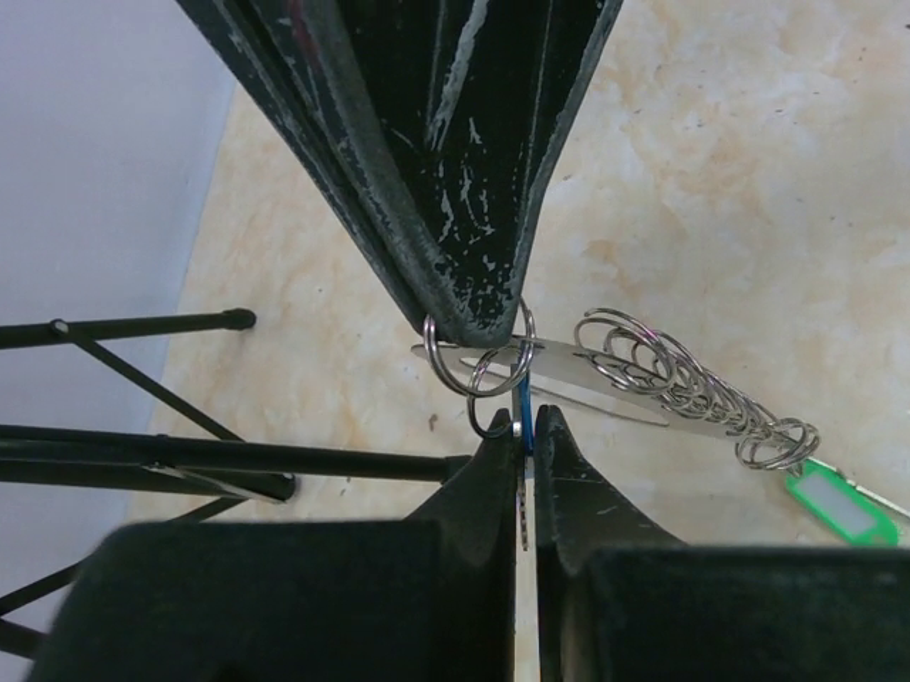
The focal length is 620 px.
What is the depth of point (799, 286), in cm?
29.0
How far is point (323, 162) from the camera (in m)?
0.09
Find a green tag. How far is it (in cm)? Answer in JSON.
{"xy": [842, 507], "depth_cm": 24.8}
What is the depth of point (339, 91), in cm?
7.4
